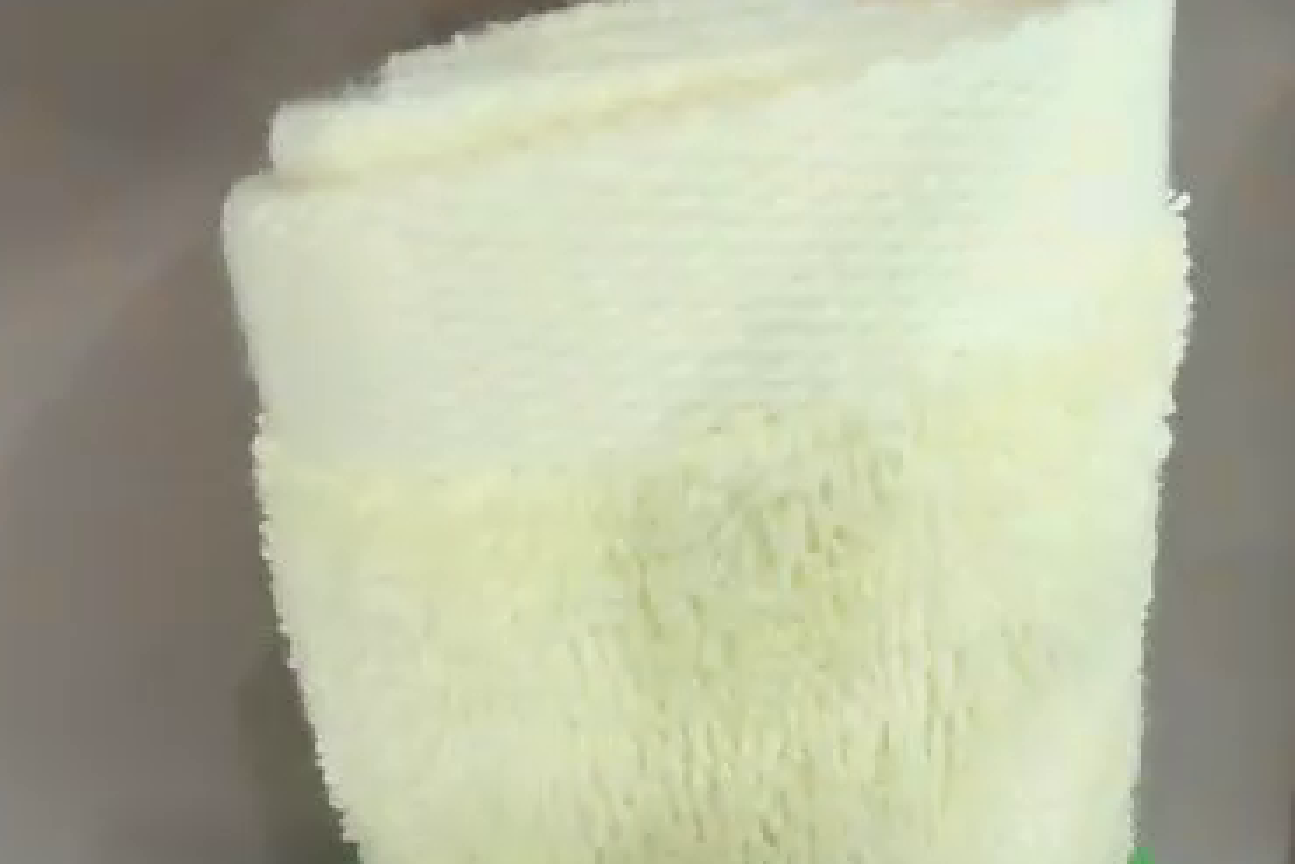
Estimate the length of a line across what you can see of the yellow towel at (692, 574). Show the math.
True span ≈ 7.0 cm
Edges: (278, 596), (1152, 550)
Span in the image = sqrt((1152 - 278)^2 + (596 - 550)^2) = 875 px
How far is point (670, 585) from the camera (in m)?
0.085
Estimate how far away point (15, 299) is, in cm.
11.1
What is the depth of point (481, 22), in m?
0.126
